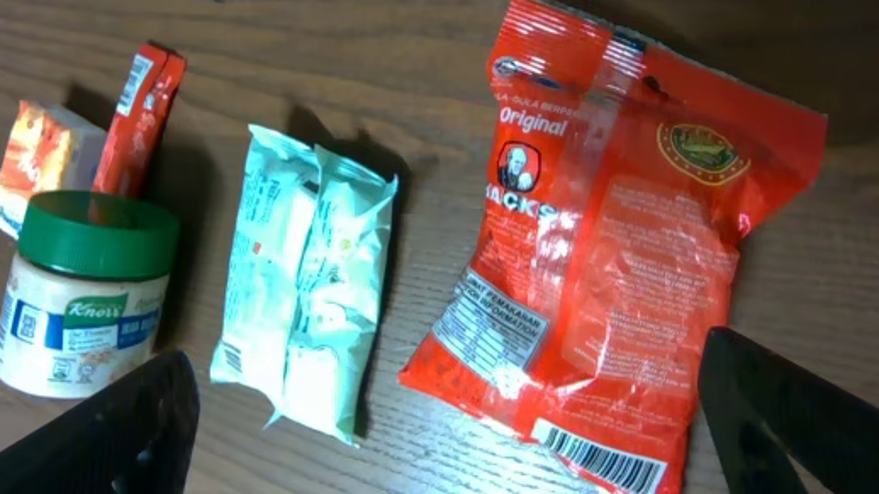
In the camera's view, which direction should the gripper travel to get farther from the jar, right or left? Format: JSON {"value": "right"}
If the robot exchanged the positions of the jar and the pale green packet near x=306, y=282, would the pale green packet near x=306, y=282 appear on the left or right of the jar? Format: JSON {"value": "left"}
